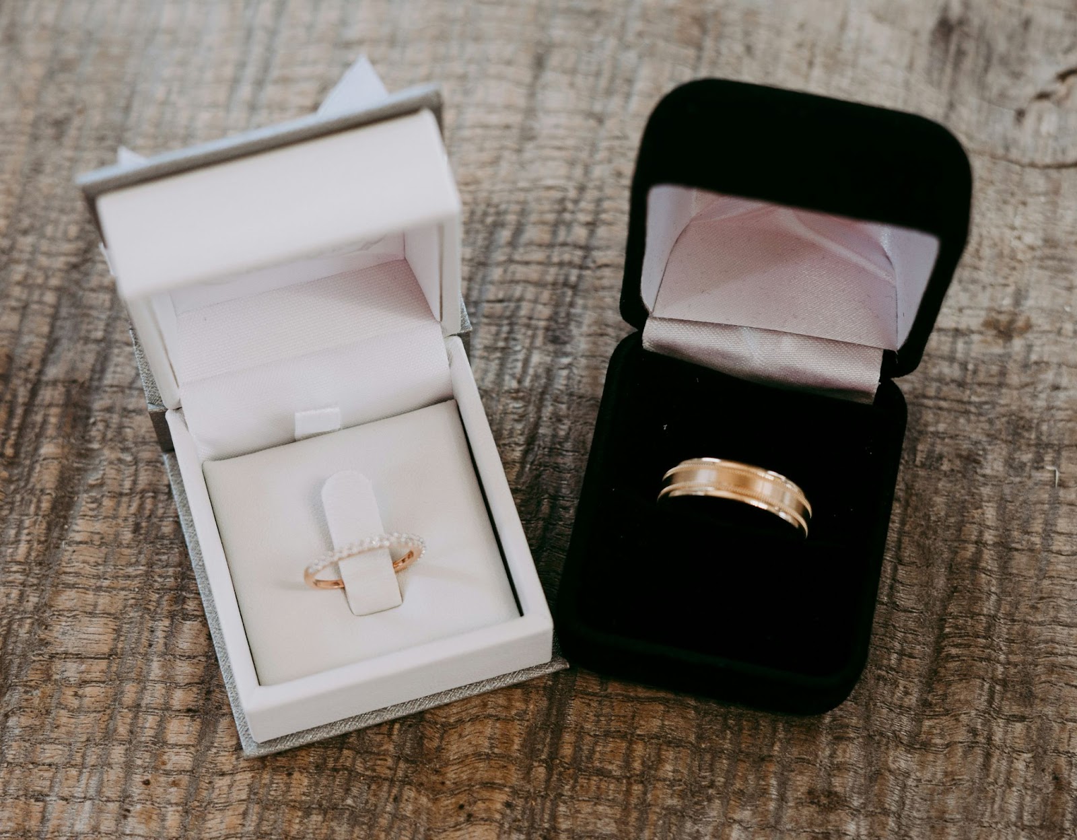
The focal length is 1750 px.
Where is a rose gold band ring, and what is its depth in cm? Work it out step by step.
Location: (739, 487)
Edges: (667, 472), (810, 504)
Size in pixels = sqrt((810 - 667)^2 + (504 - 472)^2) = 147 px
Real size: about 2.1 cm
Depth = focal length * real size / size in pixels = 1750 * 2.1 / 147 = 25.0 cm
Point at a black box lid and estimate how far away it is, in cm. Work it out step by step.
Location: (808, 176)
Edges: (643, 140), (966, 208)
Size in pixels = sqrt((966 - 643)^2 + (208 - 140)^2) = 330 px
Real size: about 4.5 cm
Depth = focal length * real size / size in pixels = 1750 * 4.5 / 330 = 23.9 cm
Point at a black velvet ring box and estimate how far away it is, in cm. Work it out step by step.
Location: (760, 381)
Edges: (696, 692), (821, 97)
Size in pixels = sqrt((821 - 696)^2 + (692 - 97)^2) = 608 px
Real size: about 9.1 cm
Depth = focal length * real size / size in pixels = 1750 * 9.1 / 608 = 26.2 cm
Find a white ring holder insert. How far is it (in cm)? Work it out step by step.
Location: (353, 529)
Edges: (342, 471), (378, 612)
Size in pixels = sqrt((378 - 342)^2 + (612 - 471)^2) = 146 px
Real size: about 2.1 cm
Depth = focal length * real size / size in pixels = 1750 * 2.1 / 146 = 25.2 cm
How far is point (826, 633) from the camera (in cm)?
25.6
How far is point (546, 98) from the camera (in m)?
0.311
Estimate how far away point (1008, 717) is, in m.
0.268
